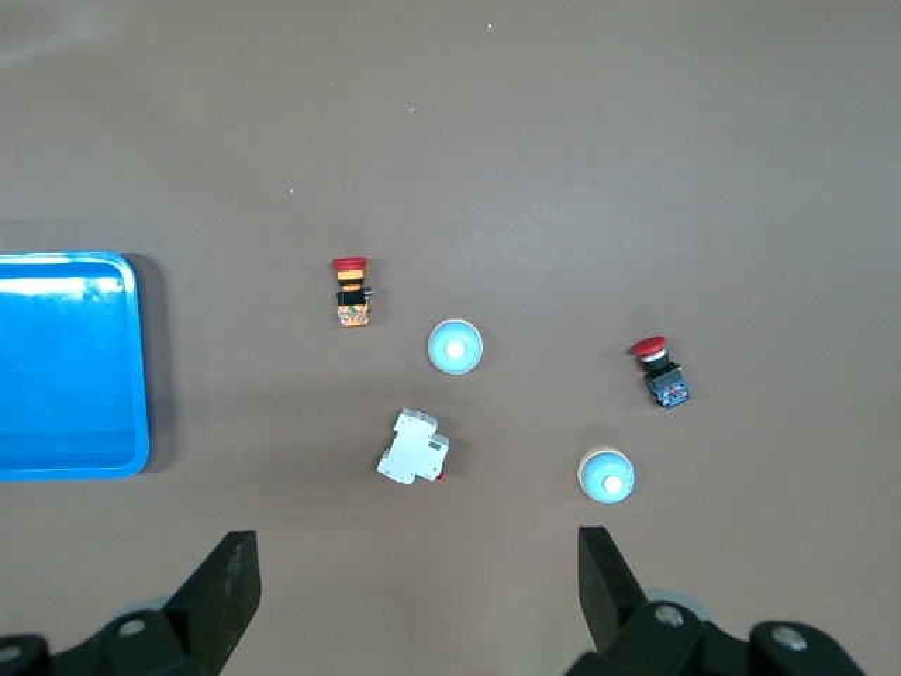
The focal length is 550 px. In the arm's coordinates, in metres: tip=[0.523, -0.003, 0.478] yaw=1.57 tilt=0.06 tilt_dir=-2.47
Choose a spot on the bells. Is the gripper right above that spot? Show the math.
Bells: at (456, 348)
Where the gripper would land: (455, 366)
Gap right in the picture ≈ 0.001 m
Gap up in the picture ≈ 0.021 m
Picture right, in the arm's axes = (cos(yaw), sin(yaw)) = (cos(1.57), sin(1.57)) = (0.001, 1.000)
Picture up, in the arm's axes = (-sin(yaw), cos(yaw)) = (-1.000, 0.001)
Move = gap right * picture right + gap up * picture up = 0.001 * (0.001, 1.000) + 0.021 * (-1.000, 0.001) = (-0.021, 0.001) m
New position = tip + move = (0.523, -0.003) + (-0.021, 0.001) = (0.502, -0.002) m
Distance to move = sqrt((-0.021)^2 + 0.001^2) = 0.021 m
Lined up (within 0.02 m)? 0.021 >= 0.02, so no
